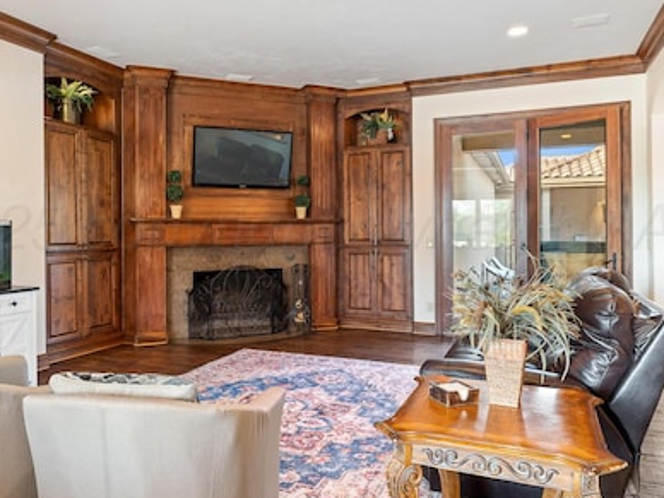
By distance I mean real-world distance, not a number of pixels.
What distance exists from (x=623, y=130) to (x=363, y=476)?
4794 mm

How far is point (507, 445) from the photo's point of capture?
1.53 m

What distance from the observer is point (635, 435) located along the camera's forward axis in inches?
88.6

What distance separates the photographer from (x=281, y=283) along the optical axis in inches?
260

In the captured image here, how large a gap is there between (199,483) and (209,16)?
3.84 m

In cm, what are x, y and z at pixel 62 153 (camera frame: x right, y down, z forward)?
(-265, -95, 505)

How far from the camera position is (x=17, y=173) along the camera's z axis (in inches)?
178

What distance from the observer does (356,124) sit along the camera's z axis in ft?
23.1

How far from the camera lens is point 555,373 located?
7.63 feet

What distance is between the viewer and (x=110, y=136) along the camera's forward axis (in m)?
5.67

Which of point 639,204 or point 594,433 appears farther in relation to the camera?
point 639,204

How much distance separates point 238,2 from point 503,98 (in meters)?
3.43

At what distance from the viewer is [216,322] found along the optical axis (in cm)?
626

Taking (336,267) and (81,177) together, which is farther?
(336,267)

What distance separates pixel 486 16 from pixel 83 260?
449 cm

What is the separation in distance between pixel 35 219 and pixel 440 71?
449 centimetres

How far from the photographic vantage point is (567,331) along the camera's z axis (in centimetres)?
190

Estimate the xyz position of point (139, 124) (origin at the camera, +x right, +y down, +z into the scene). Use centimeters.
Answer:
(-215, -140, 573)

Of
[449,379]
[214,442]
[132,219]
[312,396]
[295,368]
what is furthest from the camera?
[132,219]

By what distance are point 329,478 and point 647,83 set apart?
513 cm

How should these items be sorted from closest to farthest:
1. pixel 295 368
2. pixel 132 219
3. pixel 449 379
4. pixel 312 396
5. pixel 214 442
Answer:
1. pixel 214 442
2. pixel 449 379
3. pixel 312 396
4. pixel 295 368
5. pixel 132 219

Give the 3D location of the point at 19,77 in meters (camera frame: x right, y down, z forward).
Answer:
(-2.76, -1.51, 4.51)
